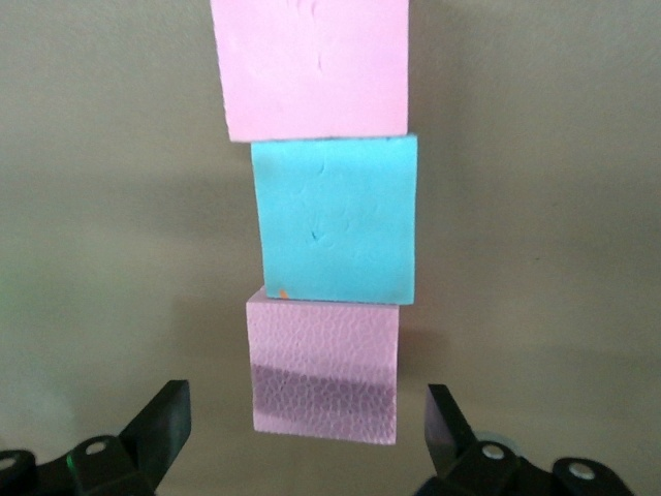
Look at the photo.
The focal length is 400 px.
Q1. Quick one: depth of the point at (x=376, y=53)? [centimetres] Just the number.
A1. 12.2

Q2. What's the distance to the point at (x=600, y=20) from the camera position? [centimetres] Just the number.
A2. 15.6

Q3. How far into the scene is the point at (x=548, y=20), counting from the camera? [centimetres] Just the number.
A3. 15.9

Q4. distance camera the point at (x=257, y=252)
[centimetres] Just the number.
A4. 22.1

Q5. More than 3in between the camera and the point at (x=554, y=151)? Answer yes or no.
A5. yes

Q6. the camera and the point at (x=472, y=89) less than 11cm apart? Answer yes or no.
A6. no

